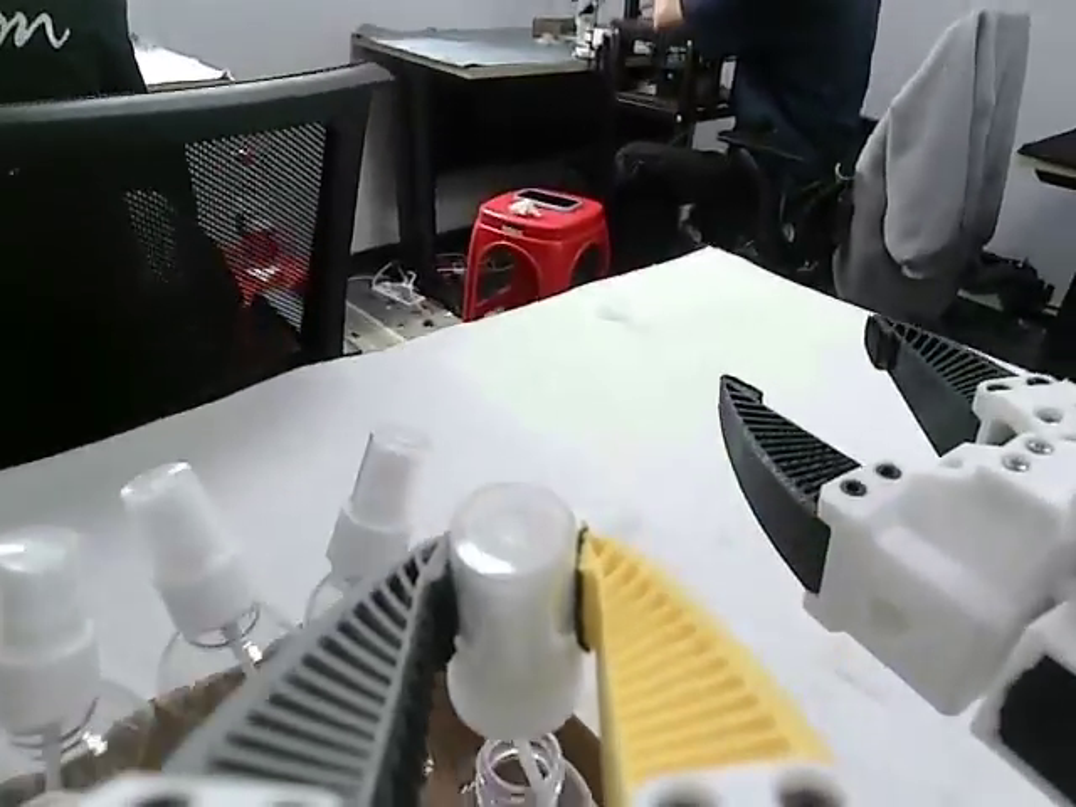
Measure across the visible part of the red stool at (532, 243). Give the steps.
Physical span ≈ 34.4 cm
Edges: (467, 263), (604, 223)
Span in the image = sqrt((604 - 467)^2 + (263 - 223)^2) = 143 px
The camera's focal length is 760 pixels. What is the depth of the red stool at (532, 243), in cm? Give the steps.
Distance from the camera = focal length * physical span / span in the image = 760 * 34.4 / 143 = 182.8 cm
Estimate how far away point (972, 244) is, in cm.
165.1
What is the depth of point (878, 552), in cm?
15.8
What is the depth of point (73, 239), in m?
0.450
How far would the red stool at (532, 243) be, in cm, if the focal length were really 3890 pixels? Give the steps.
Distance from the camera = focal length * physical span / span in the image = 3890 * 34.4 / 143 = 935.8 cm
